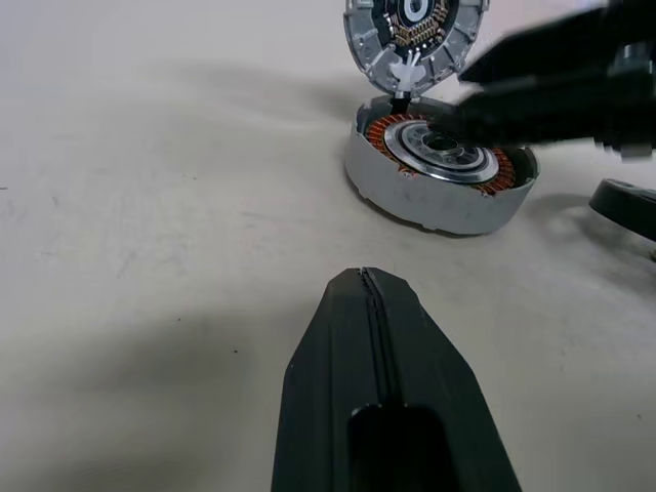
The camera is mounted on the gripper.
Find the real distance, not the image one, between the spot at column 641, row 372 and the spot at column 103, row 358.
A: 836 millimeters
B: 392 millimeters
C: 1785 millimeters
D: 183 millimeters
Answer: D
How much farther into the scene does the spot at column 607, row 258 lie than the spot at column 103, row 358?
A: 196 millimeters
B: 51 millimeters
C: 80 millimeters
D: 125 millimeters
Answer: C
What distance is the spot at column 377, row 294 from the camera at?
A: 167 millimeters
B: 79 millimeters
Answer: B
